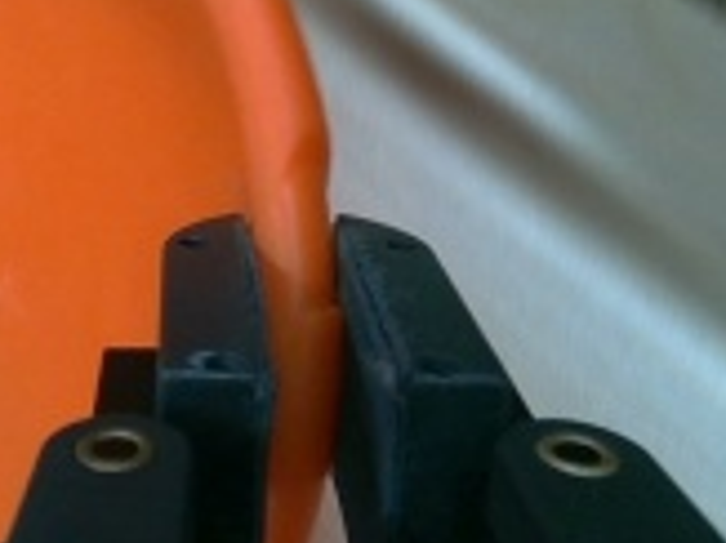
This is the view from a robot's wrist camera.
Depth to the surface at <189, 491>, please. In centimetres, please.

Roughly 6.6 centimetres.

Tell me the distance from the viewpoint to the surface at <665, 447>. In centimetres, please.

I'd estimate 15.1 centimetres.

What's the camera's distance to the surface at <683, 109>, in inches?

Maybe 6.6 inches.

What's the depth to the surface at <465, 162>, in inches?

Maybe 6.7 inches.

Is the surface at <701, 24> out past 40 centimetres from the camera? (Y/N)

N

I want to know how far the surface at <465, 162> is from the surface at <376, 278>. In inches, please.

I'd say 3.3 inches.

